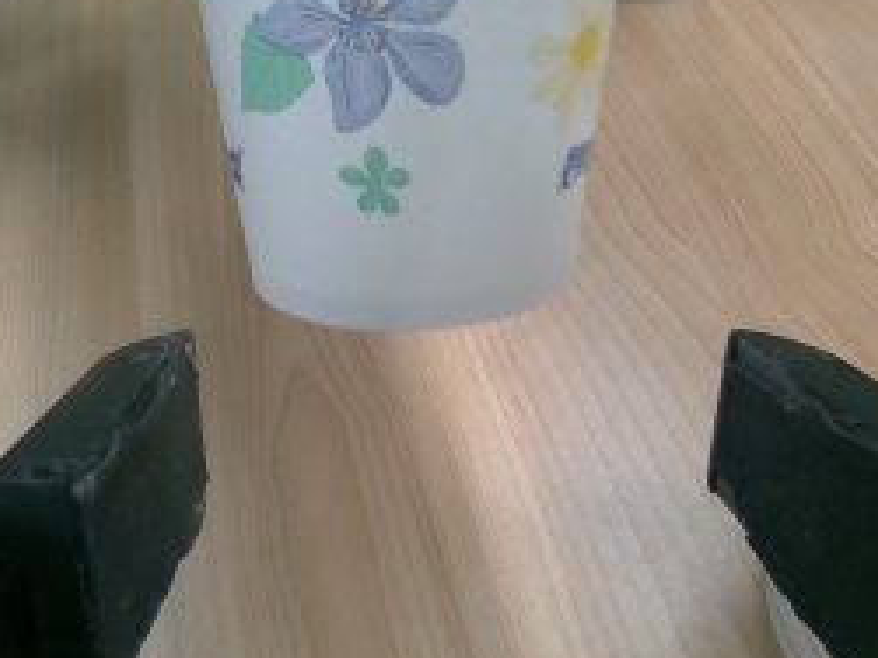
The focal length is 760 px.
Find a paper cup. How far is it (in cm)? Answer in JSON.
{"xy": [407, 33], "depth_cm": 8.8}
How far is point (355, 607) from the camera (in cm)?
18.8
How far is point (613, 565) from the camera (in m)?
0.19
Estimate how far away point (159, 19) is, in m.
0.35
